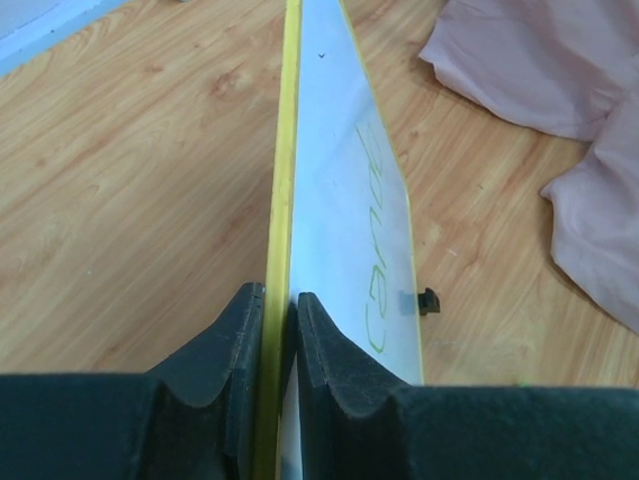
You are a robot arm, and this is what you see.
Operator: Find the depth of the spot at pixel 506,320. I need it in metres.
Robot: approx. 0.456 m
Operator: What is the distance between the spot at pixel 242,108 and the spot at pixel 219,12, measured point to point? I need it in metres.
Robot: approx. 0.137 m
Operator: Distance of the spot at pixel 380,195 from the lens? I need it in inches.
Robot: approx. 12.5 in
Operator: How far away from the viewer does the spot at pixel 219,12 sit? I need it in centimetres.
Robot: approx. 53.4 cm
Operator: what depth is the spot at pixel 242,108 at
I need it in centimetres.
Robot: approx. 48.4 cm
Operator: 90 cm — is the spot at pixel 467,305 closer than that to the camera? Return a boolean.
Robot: true
